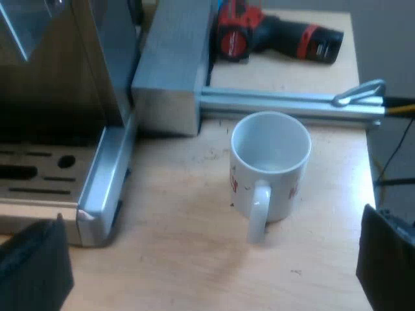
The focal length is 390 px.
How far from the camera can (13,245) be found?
8.3 cm

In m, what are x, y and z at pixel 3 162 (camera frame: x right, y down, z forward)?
(-0.233, 0.000, 0.444)

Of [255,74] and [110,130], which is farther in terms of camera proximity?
[255,74]

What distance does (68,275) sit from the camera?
0.104 m

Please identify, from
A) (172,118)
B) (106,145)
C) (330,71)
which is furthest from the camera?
(330,71)

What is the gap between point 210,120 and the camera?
0.554 metres

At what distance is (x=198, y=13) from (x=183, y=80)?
0.476 feet

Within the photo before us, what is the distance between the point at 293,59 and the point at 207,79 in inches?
5.79

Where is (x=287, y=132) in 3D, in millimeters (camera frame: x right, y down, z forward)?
(82, -33, 436)

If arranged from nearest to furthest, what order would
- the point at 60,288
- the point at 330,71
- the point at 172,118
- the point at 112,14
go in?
the point at 60,288, the point at 112,14, the point at 172,118, the point at 330,71

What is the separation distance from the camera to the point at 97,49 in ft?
1.289

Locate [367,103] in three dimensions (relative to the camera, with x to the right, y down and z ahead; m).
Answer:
(0.203, -0.078, 0.526)

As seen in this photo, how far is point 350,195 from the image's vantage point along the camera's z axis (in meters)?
0.470

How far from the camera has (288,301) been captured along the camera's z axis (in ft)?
1.301

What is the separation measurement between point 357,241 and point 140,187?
257 millimetres

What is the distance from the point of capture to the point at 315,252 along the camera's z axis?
42.7 centimetres

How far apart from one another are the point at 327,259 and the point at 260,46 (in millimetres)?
363

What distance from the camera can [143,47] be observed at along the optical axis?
1.823 feet

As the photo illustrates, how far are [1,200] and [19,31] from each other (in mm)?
198

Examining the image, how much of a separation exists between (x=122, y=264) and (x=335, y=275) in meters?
0.223

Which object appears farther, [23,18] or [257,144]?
[257,144]

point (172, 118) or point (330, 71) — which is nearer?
point (172, 118)

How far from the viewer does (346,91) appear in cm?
52.7
